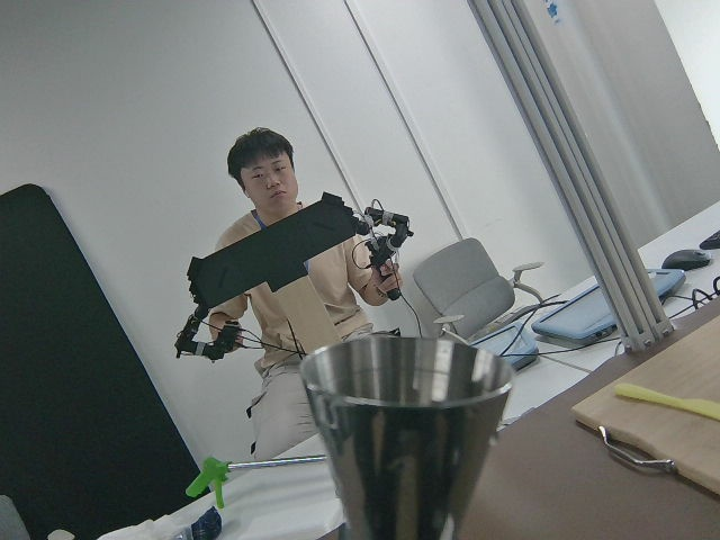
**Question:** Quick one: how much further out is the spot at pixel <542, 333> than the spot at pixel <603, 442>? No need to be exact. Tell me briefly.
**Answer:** About 65 cm further away.

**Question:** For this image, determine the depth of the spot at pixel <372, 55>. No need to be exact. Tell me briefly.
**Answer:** It's about 267 cm away.

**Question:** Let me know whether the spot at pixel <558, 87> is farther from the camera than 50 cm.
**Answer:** Yep.

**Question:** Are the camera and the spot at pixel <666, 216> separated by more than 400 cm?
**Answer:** Nope.

